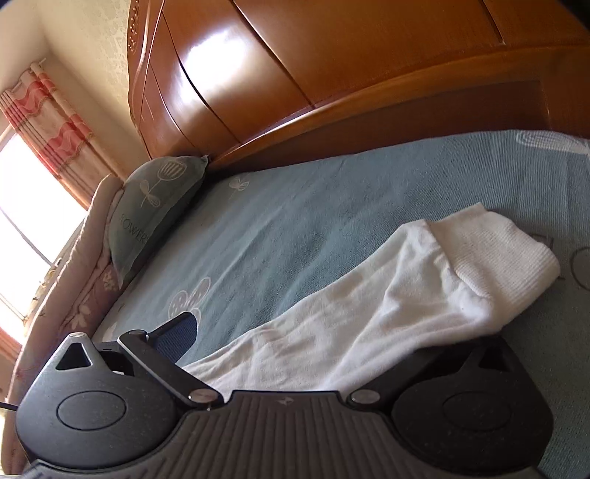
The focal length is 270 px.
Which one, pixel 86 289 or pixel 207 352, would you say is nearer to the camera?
pixel 207 352

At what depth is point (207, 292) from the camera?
1.100ft

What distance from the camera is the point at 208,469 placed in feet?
0.117

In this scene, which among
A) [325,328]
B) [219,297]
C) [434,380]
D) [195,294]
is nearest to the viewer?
[434,380]

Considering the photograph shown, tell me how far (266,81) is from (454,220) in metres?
0.340

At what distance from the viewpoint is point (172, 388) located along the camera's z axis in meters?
0.060

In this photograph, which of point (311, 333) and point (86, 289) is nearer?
point (311, 333)

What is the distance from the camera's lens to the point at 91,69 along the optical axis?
1212 millimetres

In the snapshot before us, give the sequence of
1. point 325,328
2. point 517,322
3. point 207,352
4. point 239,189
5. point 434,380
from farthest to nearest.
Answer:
point 239,189, point 207,352, point 325,328, point 517,322, point 434,380

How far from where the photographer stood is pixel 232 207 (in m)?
0.502

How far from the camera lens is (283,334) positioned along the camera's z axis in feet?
0.538

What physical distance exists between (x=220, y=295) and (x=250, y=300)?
61 millimetres

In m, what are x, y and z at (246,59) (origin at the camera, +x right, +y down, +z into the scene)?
(-0.057, -0.284, 0.326)

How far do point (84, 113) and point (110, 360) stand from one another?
2.752 m

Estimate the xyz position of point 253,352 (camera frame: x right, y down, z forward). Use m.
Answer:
(-0.021, 0.066, 0.172)

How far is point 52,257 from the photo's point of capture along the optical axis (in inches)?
74.00

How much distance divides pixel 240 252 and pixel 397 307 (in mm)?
249

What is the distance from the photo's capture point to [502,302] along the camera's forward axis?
0.079 metres

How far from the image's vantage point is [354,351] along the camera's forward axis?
11.8 centimetres

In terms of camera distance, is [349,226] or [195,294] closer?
[349,226]

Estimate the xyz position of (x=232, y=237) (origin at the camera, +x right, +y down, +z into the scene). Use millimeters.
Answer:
(-77, -23, 396)

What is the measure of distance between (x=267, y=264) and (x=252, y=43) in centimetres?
29.8

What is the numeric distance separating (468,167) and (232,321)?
0.793 feet
